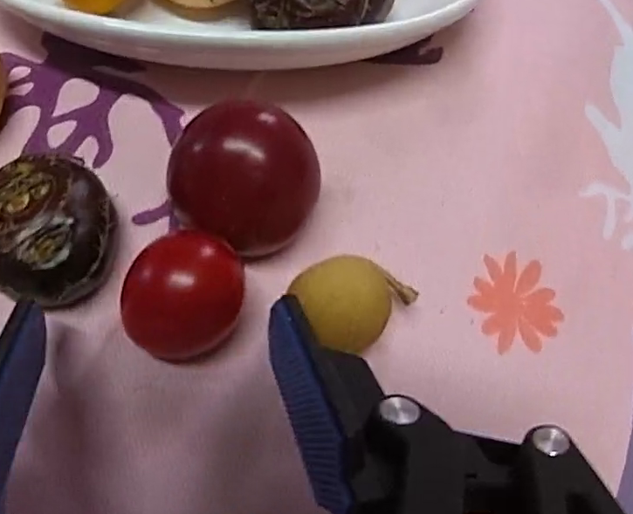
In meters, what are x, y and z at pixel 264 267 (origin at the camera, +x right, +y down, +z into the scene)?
(-0.014, 0.003, 0.148)

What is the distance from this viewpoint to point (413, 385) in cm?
14.2

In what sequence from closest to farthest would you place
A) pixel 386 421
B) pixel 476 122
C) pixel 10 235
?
1. pixel 386 421
2. pixel 10 235
3. pixel 476 122

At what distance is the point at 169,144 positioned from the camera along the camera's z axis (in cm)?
16.0

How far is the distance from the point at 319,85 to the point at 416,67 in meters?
0.043

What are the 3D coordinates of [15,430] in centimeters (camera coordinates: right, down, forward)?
(-5.4, 3.6, 8.7)

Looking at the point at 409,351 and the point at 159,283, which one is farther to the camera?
the point at 409,351

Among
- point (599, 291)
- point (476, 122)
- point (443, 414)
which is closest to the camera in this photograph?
point (443, 414)

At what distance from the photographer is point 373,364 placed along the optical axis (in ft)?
0.467

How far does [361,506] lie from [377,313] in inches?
2.38

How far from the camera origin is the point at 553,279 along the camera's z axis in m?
0.165

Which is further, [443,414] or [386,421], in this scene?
[443,414]

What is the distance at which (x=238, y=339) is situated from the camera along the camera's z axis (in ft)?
0.452

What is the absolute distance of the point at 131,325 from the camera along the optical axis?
120 millimetres

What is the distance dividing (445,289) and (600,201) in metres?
0.082

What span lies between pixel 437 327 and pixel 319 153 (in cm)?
6.6

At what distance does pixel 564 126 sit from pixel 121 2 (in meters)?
0.180

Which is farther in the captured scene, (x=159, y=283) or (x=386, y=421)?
(x=159, y=283)

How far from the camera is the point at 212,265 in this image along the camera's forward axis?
12.1cm

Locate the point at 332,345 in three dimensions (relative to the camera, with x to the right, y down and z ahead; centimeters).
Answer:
(0.4, 2.1, 12.9)

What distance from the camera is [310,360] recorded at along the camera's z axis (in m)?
0.098

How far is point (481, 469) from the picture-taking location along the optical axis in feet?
0.268

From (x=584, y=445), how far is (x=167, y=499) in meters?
0.118
